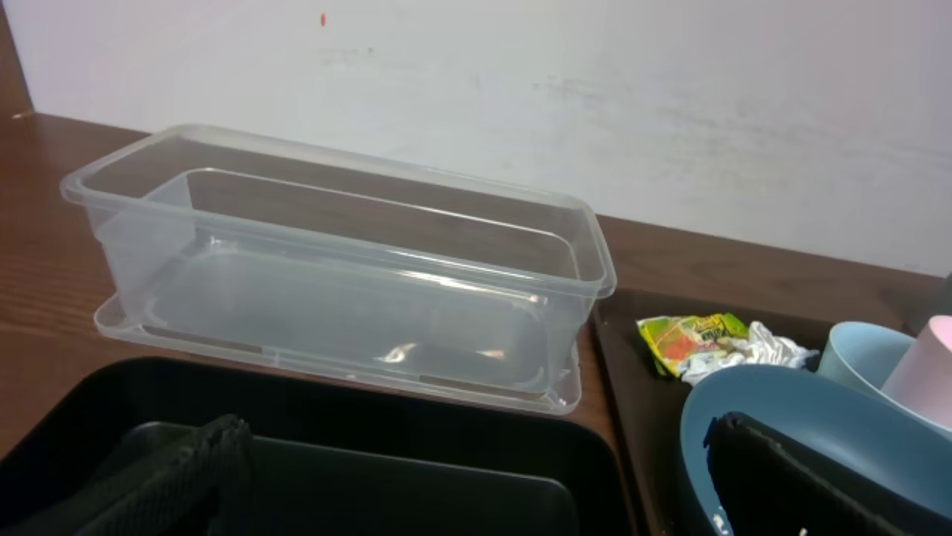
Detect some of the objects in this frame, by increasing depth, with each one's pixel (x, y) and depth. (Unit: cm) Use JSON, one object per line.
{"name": "black plastic tray", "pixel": [329, 459], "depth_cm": 26.2}
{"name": "clear plastic container", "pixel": [216, 241], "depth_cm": 28.2}
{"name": "blue plastic bowl", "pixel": [870, 436], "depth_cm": 31.2}
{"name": "dark brown tray", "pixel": [647, 407], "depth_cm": 33.9}
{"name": "crumpled snack wrapper", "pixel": [687, 349], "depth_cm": 38.2}
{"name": "light blue cup", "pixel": [860, 356], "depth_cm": 38.9}

